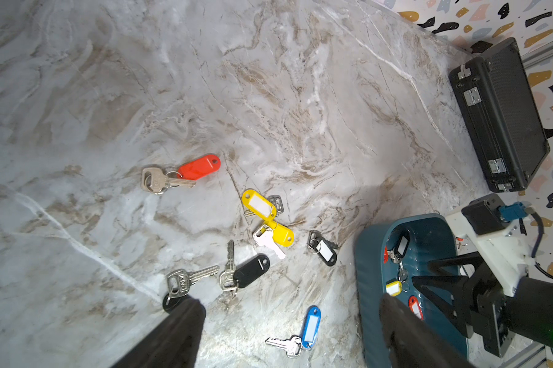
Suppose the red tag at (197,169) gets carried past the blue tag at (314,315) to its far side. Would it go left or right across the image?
right
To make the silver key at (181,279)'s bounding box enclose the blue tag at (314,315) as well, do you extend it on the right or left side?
right
